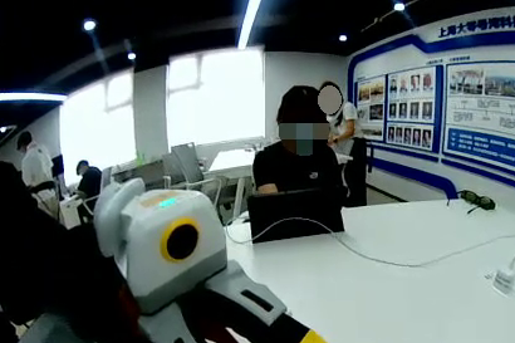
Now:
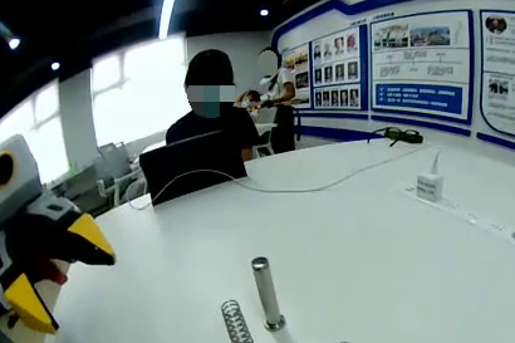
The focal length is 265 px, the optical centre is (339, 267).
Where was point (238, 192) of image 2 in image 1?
[338, 250]
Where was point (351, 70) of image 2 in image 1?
[425, 110]
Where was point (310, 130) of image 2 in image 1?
[382, 163]
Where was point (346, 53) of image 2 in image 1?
[421, 92]
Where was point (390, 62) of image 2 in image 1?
[463, 107]
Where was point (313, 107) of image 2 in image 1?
[385, 141]
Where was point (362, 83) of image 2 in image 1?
[435, 125]
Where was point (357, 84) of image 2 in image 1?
[430, 125]
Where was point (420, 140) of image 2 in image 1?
[493, 206]
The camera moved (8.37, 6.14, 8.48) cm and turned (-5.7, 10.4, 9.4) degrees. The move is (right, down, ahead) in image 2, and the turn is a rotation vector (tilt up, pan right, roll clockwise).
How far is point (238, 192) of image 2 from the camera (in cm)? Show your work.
Same point in image 1: (338, 250)
Lens distortion: too large to triangulate
Depth ≈ 45.7 cm
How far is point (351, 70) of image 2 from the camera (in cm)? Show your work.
Same point in image 1: (425, 110)
Lens distortion: too large to triangulate
Depth ≈ 245.1 cm
